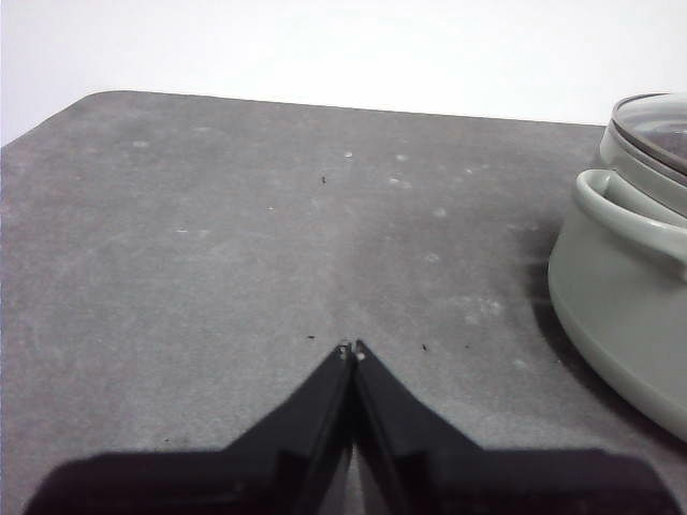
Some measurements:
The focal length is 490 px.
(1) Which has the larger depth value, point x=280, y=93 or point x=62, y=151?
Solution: point x=280, y=93
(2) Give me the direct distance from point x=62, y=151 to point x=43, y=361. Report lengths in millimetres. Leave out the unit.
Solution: 320
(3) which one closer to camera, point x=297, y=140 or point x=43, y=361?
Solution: point x=43, y=361
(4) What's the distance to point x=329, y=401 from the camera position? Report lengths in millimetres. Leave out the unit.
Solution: 94
